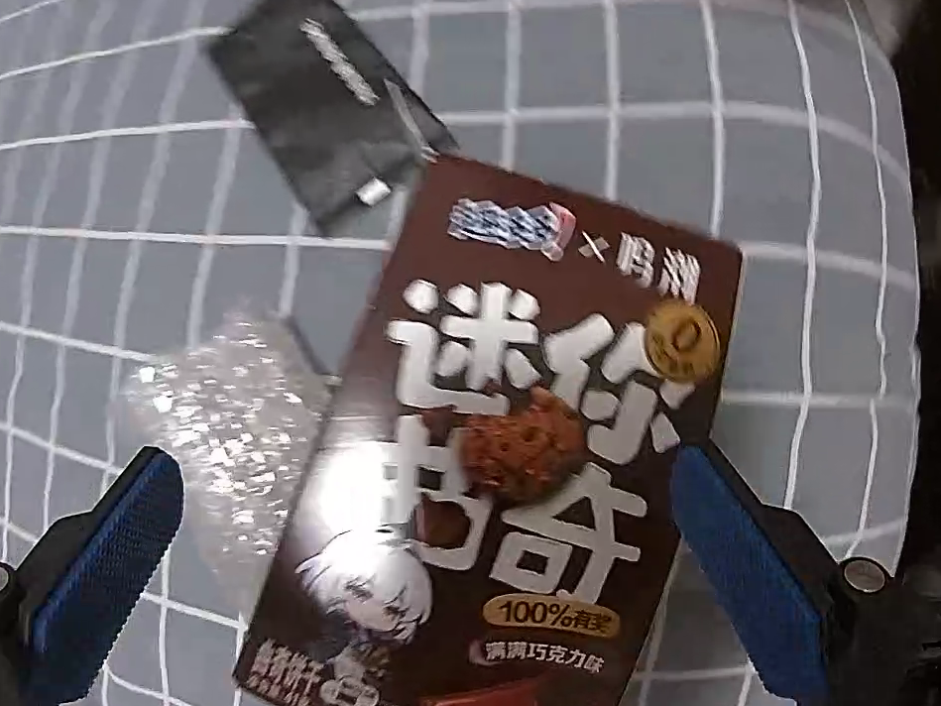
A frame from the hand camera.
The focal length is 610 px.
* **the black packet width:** 6 centimetres
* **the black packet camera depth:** 23 centimetres
